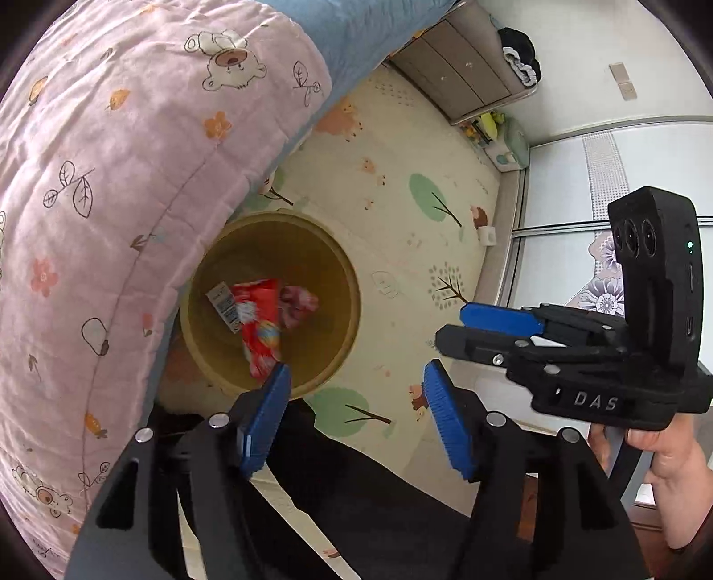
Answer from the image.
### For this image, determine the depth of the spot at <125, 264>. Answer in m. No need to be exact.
0.10

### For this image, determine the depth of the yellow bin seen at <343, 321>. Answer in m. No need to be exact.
0.47

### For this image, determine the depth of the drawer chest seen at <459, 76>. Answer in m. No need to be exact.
0.73

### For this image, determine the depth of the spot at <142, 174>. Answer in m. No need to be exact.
0.09

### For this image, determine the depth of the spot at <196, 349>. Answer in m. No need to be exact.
0.32

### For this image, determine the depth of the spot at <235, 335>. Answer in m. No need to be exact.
0.57

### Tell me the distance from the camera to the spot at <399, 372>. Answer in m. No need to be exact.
0.86

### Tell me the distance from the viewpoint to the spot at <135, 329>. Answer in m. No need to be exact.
0.12

